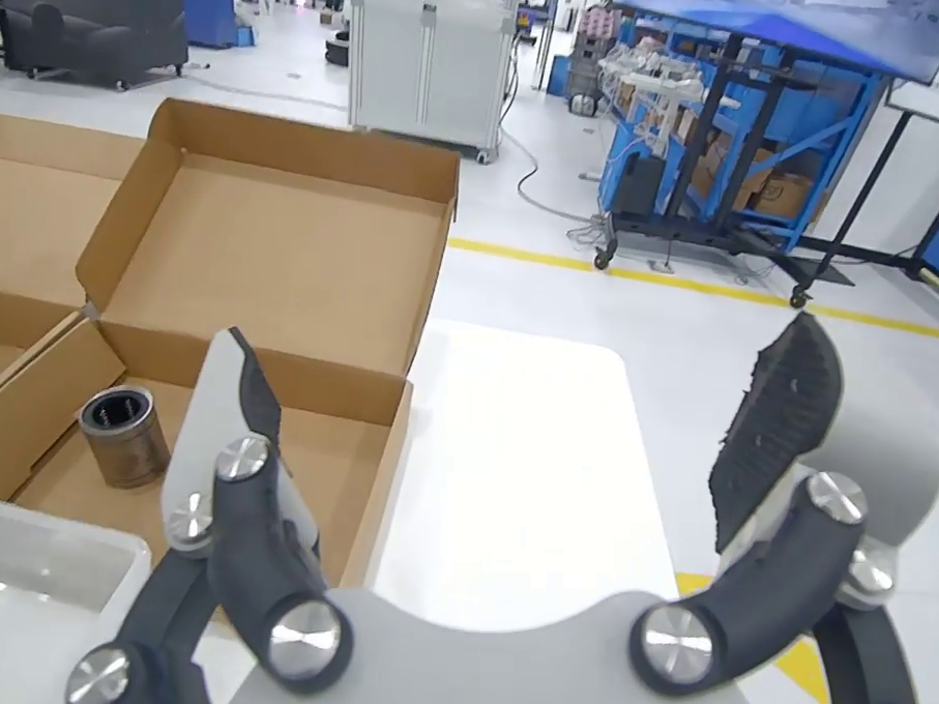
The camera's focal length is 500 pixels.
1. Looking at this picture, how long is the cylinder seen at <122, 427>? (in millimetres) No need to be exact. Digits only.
86
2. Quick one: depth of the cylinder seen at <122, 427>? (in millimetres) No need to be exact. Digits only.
378
